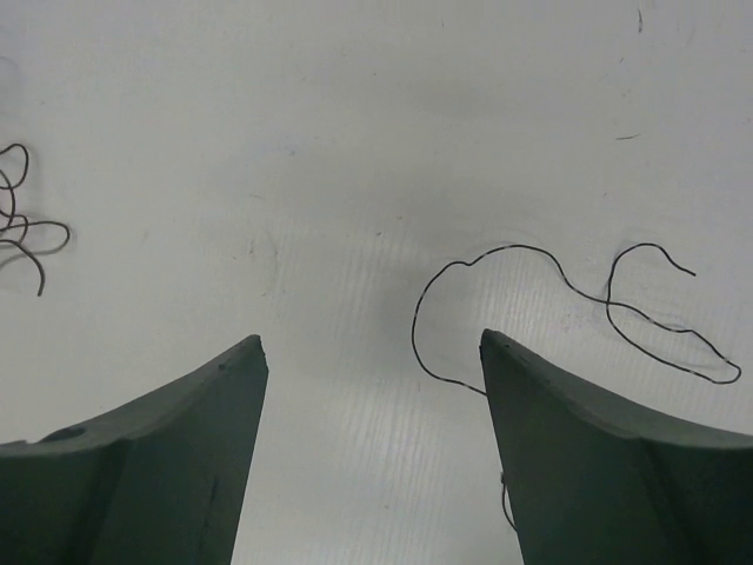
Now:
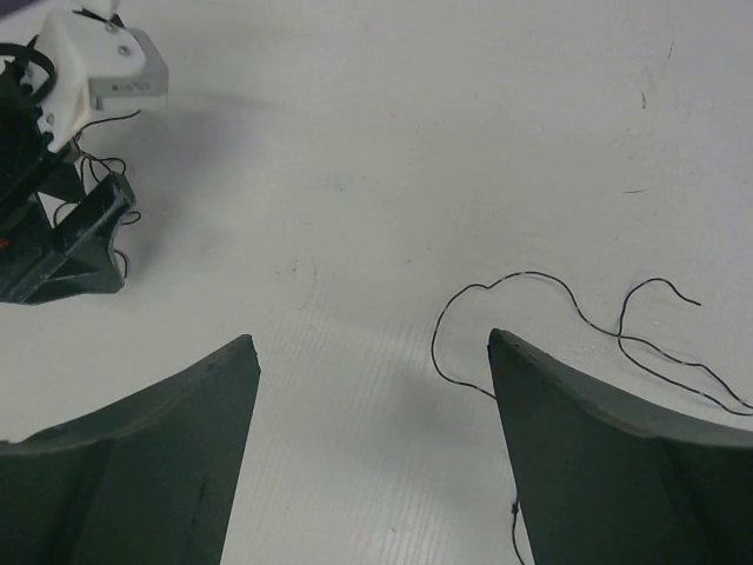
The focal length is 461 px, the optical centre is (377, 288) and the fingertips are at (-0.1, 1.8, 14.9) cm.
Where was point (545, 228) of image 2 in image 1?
[528, 189]
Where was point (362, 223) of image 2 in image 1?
[322, 193]
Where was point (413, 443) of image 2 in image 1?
[399, 426]
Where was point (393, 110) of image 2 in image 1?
[342, 48]
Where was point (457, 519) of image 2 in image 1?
[448, 493]
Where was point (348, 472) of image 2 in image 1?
[336, 458]
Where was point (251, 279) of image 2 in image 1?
[203, 264]
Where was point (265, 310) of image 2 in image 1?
[225, 298]
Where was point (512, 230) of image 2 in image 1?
[492, 193]
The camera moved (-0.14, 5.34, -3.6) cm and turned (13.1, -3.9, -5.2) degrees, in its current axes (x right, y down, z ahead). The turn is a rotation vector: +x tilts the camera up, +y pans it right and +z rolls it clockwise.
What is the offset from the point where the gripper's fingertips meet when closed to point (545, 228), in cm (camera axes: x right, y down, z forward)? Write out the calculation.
Same point in image 1: (528, 189)
Lens distortion: small
With the camera's turn undone = (528, 189) rotated by (-13.1, 3.9, 5.2) degrees = (564, 310)
Parallax in y = 310 - 228 = 82 px
Pixels from centre = 310 - 288 = 22 px
Depth = (focal length * move down - pixels from centre * move ahead) / parallax = (461 * 5.34 - 22 * (-3.6)) / 82 = (2461.74 - (-79.2)) / 82 = 2540.94 / 82 = 31.0 cm
Right of the camera = (x - centre x) * depth / focal length = (545 - 377) * 31.0 / 461 = 11.3 cm
Down from the camera = (y - centre y) * depth / focal length = (228 - 288) * 31.0 / 461 = -4.0 cm
Offset = (right, down, depth) - fingertips = (11.3, -4.0, 31.0) - (-0.1, 1.8, 14.9) = (11.4, -5.8, 16.1) cm
Would closing now pinch that exact spot? no
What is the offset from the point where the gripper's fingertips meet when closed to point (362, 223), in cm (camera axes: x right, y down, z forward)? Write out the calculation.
Same point in image 1: (322, 193)
Lens distortion: small
With the camera's turn undone = (322, 193) rotated by (-13.1, 3.9, 5.2) degrees = (358, 297)
Parallax in y = 297 - 223 = 74 px
Pixels from centre = 297 - 288 = 9 px
Depth = (focal length * move down - pixels from centre * move ahead) / parallax = (461 * 5.34 - 9 * (-3.6)) / 74 = (2461.74 - (-32.4)) / 74 = 2494.14 / 74 = 33.7 cm
Right of the camera = (x - centre x) * depth / focal length = (362 - 377) * 33.7 / 461 = -1.1 cm
Down from the camera = (y - centre y) * depth / focal length = (223 - 288) * 33.7 / 461 = -4.8 cm
Offset = (right, down, depth) - fingertips = (-1.1, -4.8, 33.7) - (-0.1, 1.8, 14.9) = (-1.0, -6.6, 18.8) cm
Would closing now pinch that exact spot? no
